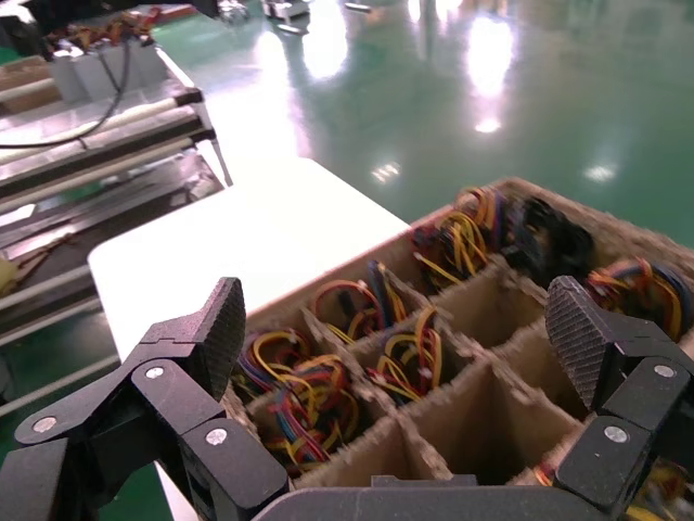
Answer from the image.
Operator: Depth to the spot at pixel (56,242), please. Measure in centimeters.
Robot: 180.5 centimeters
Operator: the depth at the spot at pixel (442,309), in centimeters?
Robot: 43.3 centimeters
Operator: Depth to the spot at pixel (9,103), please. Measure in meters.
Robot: 1.767 meters
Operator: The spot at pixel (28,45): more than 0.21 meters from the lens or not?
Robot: yep
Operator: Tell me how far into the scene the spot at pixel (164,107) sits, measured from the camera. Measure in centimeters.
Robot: 138.9 centimeters
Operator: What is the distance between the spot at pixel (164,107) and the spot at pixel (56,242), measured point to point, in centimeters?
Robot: 79.3 centimeters
